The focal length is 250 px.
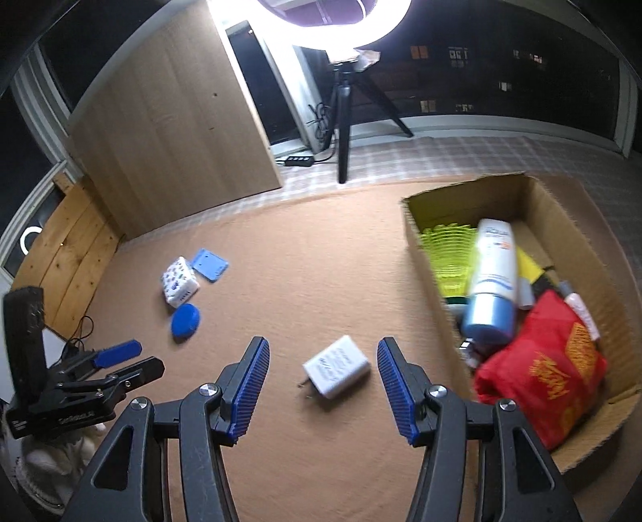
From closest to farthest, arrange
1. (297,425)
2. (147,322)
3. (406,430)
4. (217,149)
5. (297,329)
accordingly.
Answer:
(406,430) < (297,425) < (297,329) < (147,322) < (217,149)

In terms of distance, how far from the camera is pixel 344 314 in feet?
0.80

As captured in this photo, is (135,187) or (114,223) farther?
(114,223)

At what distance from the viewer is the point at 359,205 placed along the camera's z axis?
326mm

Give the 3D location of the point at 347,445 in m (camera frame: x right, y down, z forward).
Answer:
(0.021, 0.139, 0.172)

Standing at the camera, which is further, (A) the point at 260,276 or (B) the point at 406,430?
(A) the point at 260,276

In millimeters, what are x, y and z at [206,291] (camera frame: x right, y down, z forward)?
(-166, 18, 328)

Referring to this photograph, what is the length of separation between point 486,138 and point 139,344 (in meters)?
0.64

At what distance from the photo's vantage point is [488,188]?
0.21 m

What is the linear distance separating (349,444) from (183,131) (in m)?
0.53

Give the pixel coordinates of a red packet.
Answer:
(546, 374)

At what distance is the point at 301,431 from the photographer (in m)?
0.19

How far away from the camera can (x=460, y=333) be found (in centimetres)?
18.6

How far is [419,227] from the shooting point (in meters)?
0.24

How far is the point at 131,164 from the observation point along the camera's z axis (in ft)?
1.31

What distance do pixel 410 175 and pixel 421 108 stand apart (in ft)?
0.69

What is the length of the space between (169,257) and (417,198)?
0.45 metres

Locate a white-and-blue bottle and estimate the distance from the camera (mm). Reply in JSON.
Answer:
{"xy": [492, 277], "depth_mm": 167}

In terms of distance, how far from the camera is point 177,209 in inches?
19.08
